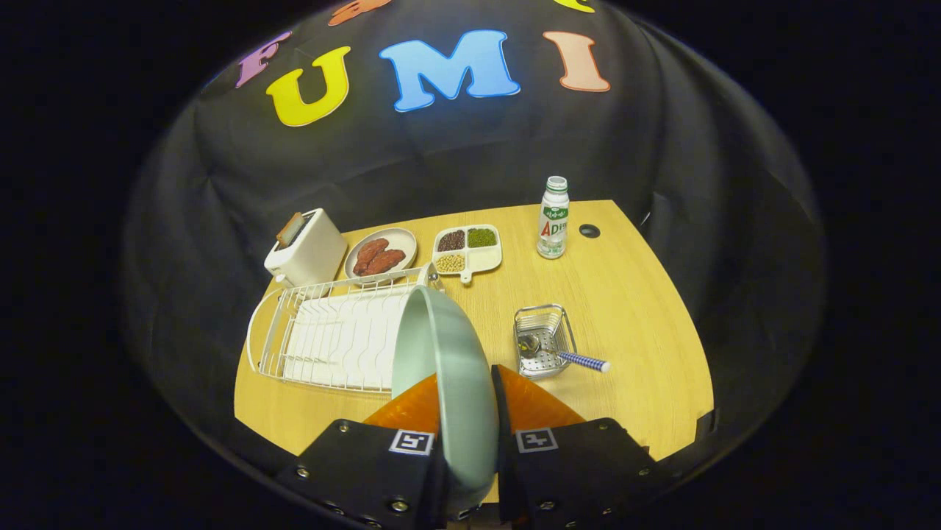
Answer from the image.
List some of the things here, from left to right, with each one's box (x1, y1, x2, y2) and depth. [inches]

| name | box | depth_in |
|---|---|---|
| white dish rack | [246, 263, 443, 392] | 16.8 |
| white toaster | [264, 208, 348, 288] | 18.9 |
| bread slice | [276, 212, 306, 249] | 16.9 |
| white divided plate | [343, 227, 417, 279] | 23.6 |
| white divided plate | [432, 224, 502, 284] | 20.6 |
| metal wire basket | [514, 304, 577, 379] | 14.1 |
| blue handled utensil | [518, 335, 611, 372] | 14.3 |
| white plastic bottle | [537, 176, 569, 259] | 15.8 |

